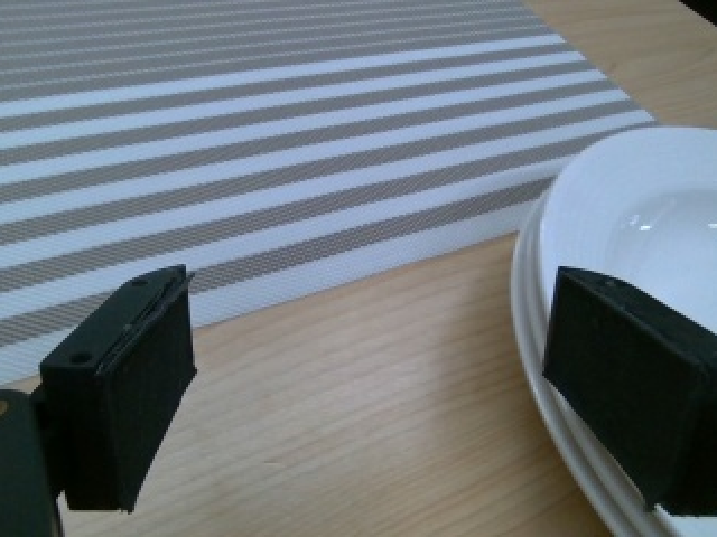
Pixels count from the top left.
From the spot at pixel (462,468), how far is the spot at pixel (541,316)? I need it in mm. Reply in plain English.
Straight-line distance, the spot at pixel (462,468) to the spot at pixel (541,316): 60 millimetres.
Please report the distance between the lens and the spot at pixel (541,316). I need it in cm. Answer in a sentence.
Seen from the camera, the spot at pixel (541,316) lies at a depth of 15.7 centimetres.
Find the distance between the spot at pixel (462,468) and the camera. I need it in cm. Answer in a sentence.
The camera is separated from the spot at pixel (462,468) by 17.1 centimetres.
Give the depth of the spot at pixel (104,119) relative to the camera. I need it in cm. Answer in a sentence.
The spot at pixel (104,119) is at a depth of 23.2 centimetres.
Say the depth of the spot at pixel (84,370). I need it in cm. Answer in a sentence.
In this image, the depth of the spot at pixel (84,370) is roughly 6.0 centimetres.
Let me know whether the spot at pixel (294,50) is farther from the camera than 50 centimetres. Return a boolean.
false
